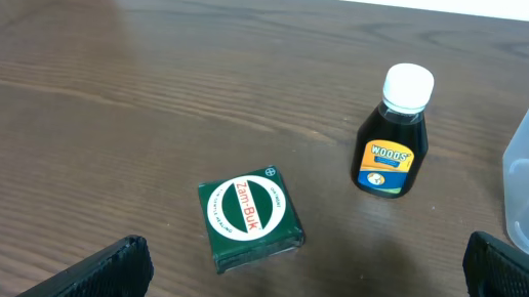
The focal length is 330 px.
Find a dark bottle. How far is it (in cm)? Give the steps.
Location: (392, 135)
Edges: (366, 120), (426, 140)
Size in pixels = sqrt((426 - 366)^2 + (140 - 120)^2) = 63 px
Actual size ≈ 4.6 cm
Distance from the camera = focal length * actual size / size in pixels = 330 * 4.6 / 63 = 24.1 cm
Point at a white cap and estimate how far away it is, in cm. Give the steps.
Location: (410, 78)
Edges: (401, 111), (414, 64)
Size in pixels = sqrt((414 - 401)^2 + (111 - 64)^2) = 49 px
Actual size ≈ 3.3 cm
Distance from the camera = focal length * actual size / size in pixels = 330 * 3.3 / 49 = 22.2 cm
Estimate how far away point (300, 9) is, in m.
0.549
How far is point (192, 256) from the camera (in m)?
0.241
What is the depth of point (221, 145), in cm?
32.1
